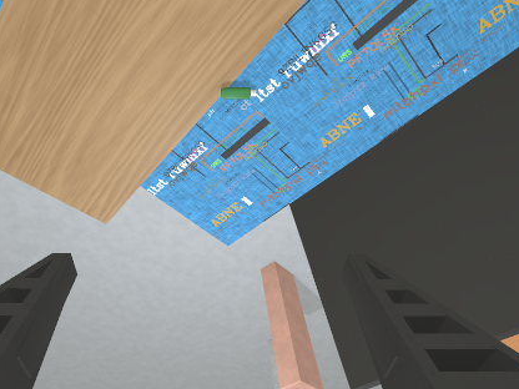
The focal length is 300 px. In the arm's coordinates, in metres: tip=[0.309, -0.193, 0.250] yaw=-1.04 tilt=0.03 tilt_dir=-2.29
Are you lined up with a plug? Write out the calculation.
Plug: pixel (237, 92)
Where the gripper would land: (210, 46)
Offset right in the image ≈ 0.034 m
Offset up in the image ≈ -0.052 m
Image right, in the arm's axes = (cos(yaw), sin(yaw)) = (cos(-1.04), sin(-1.04)) = (0.506, -0.862)
Image up, in the arm's axes = (-sin(yaw), cos(yaw)) = (0.862, 0.506)
Move = offset right · image right + offset up · image up = 0.034 · (0.506, -0.862) + (-0.052) · (0.862, 0.506) = (-0.028, -0.056) m
Target = tip + move = (0.309, -0.193) + (-0.028, -0.056) = (0.281, -0.249) m
Distance to move = √((-0.028)² + (-0.056)²) = 0.063 m
Lined up (within 0.02 m)? 0.063 ≥ 0.02, so no
